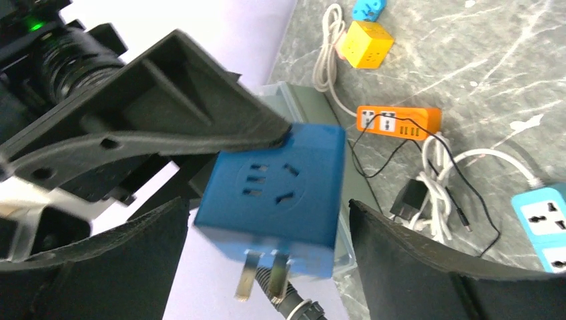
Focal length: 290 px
Which side of the image has the orange power strip in it, left or right? Right.
If someone blew on the orange power strip from the side facing away from the middle of the photo, which way would it drift in the image, left or right? Left.
